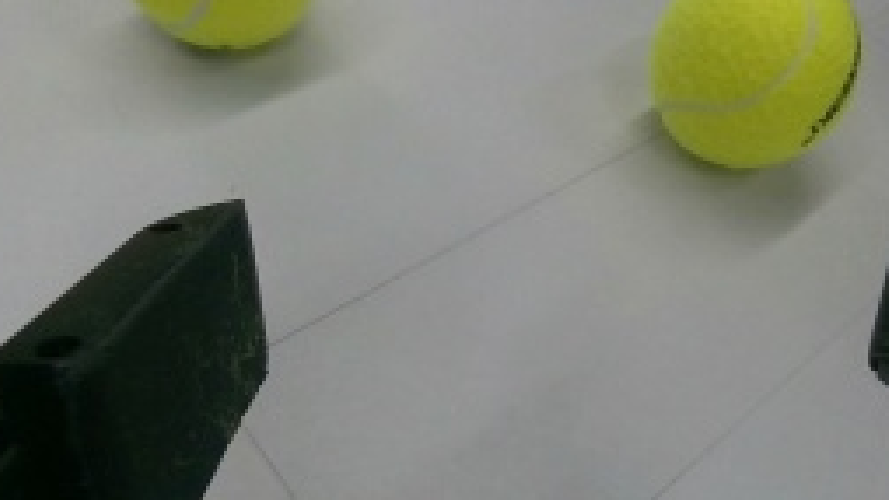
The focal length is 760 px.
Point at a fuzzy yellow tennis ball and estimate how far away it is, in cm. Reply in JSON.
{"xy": [754, 54], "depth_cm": 21.6}
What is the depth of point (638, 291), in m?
0.218
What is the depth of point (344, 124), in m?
0.242
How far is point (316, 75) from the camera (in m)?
0.255
